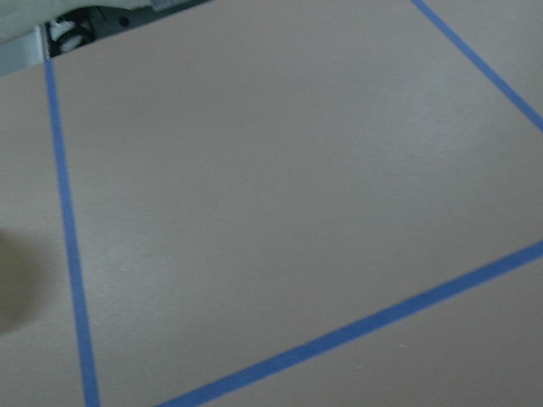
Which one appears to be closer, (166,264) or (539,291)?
(539,291)

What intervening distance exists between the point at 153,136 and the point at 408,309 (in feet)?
0.935

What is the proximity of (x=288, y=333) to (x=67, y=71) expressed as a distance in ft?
1.336

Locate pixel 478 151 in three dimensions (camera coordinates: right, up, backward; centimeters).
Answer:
(17.2, 4.5, -32.6)

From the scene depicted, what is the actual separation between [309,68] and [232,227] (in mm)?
199

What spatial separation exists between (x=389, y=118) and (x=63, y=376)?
33.4 cm

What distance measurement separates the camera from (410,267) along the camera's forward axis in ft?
0.919

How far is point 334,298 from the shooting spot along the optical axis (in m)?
0.276

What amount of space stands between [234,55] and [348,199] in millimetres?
230

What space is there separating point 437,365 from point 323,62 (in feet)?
1.002

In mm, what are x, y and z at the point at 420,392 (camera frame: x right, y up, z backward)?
(90, -113, -237)

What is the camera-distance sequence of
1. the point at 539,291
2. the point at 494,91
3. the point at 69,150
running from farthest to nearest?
the point at 69,150 > the point at 494,91 > the point at 539,291

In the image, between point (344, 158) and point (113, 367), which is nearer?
point (113, 367)

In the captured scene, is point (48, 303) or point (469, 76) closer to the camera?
point (48, 303)

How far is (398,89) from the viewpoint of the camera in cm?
37.9

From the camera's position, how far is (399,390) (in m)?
0.239

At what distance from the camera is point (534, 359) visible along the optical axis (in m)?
0.237

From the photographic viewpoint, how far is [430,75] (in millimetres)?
383

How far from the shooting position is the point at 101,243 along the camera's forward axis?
331 millimetres

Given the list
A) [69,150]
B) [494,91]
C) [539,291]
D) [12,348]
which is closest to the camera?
[539,291]

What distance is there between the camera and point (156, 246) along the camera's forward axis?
32.1 cm

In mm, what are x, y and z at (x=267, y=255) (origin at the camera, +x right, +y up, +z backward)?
(-3, -39, -302)

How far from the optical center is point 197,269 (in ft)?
0.996
